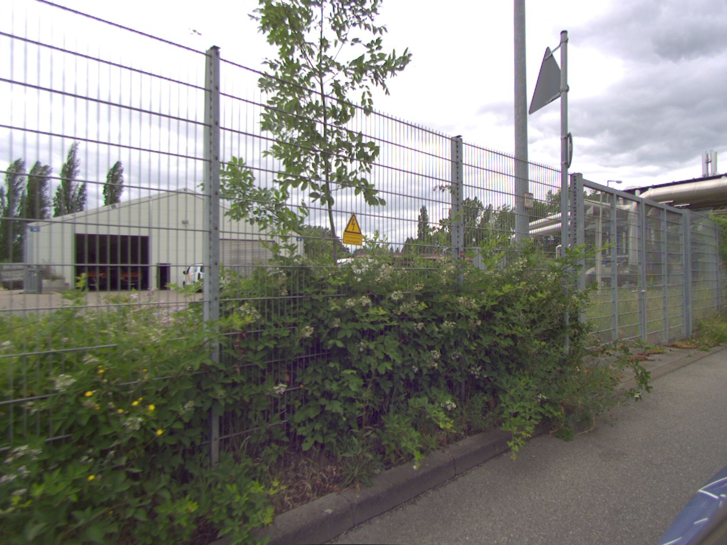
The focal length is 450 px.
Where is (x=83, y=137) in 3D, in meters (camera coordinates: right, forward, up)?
(-1.38, 2.17, 0.64)

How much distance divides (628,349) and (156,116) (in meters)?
8.30

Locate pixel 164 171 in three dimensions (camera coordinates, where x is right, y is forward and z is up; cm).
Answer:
(-108, 241, 53)

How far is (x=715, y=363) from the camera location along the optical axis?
747 centimetres

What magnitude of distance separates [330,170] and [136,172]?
151 cm

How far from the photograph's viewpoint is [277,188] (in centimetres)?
346

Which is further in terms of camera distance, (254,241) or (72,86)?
(254,241)

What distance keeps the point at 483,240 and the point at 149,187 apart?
11.0 feet

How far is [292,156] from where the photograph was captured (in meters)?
3.38

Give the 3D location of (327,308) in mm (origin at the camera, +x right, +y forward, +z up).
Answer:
(-249, 3104, -237)

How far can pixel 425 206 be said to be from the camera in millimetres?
3956

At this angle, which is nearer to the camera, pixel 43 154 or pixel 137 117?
pixel 43 154

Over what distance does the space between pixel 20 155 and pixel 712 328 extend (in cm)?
1215

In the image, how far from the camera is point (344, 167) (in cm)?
350

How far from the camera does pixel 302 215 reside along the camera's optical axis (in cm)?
376

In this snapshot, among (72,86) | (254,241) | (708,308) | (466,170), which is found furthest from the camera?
(254,241)

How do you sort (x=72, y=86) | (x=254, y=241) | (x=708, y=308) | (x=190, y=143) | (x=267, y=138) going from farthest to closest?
(x=254, y=241) → (x=708, y=308) → (x=267, y=138) → (x=190, y=143) → (x=72, y=86)

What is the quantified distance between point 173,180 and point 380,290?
172 cm

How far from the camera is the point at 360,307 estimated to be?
333 cm

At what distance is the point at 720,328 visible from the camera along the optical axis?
9.86 metres

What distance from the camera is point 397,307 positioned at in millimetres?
3649

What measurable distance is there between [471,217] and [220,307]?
264 cm
